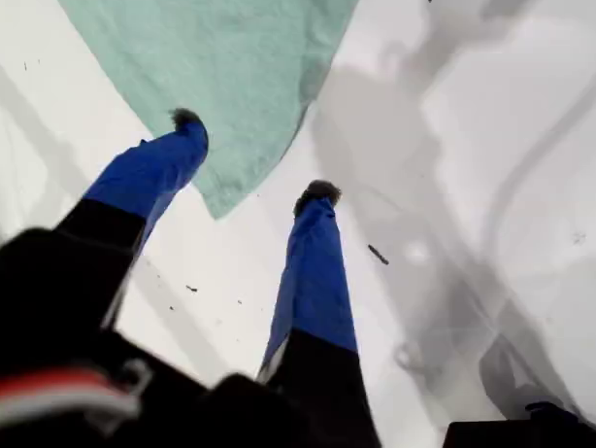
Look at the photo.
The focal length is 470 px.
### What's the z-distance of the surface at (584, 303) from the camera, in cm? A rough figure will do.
24

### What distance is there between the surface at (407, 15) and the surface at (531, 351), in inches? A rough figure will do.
7

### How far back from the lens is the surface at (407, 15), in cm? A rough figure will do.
24

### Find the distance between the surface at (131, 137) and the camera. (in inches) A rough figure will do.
14

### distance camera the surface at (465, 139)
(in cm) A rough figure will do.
25

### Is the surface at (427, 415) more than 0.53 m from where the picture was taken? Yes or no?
no

